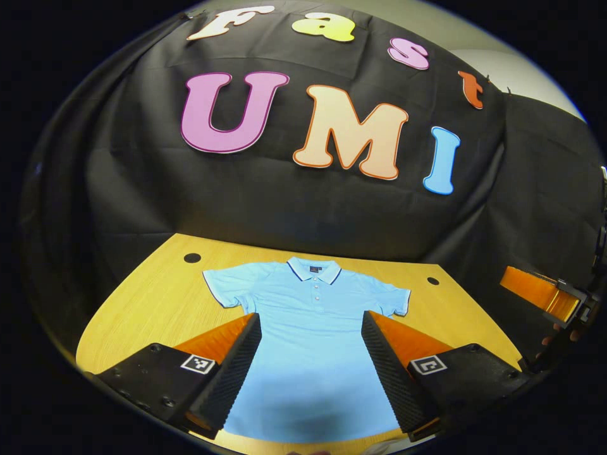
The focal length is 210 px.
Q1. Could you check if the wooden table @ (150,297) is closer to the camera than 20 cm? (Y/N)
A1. N

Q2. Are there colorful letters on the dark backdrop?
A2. Yes, there are.

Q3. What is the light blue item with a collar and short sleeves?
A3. It is a polo shirt.

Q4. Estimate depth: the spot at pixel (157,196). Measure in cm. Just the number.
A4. 54.1

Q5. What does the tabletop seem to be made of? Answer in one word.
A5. Wood

